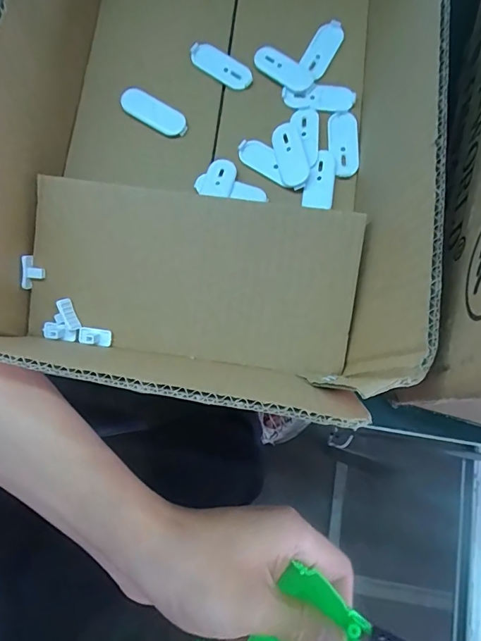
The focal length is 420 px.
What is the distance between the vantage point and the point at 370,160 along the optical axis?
0.934ft

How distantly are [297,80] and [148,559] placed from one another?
313mm

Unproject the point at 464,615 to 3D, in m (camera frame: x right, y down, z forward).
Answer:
(0.141, 0.186, 0.264)

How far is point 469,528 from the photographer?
275mm

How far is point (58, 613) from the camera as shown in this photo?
1.383 feet

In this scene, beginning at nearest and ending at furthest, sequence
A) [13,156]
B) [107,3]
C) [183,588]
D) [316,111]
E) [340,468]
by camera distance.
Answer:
[183,588], [13,156], [316,111], [107,3], [340,468]

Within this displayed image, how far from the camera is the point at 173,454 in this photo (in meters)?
0.51

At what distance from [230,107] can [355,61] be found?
3.78 inches

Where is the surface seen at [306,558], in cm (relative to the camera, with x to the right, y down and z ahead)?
(3.5, 12.7, 22.4)

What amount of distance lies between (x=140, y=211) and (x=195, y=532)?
181 millimetres

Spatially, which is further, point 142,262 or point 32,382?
point 142,262

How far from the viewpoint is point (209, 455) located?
0.53 metres

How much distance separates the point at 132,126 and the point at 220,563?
0.28 meters

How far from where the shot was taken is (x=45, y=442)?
0.22 m

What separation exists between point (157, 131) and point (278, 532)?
0.27m

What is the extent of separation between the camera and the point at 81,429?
0.23 metres

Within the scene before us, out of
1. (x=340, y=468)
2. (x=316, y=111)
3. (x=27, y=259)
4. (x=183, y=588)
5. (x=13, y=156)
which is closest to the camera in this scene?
(x=183, y=588)

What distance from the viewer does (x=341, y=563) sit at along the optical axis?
0.23 meters

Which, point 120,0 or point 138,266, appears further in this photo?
point 120,0

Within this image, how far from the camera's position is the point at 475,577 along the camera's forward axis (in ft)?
0.87

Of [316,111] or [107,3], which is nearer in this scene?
[316,111]

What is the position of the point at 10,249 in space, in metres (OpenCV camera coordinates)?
(-0.130, -0.041, 0.238)

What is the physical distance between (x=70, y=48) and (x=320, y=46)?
0.580 feet
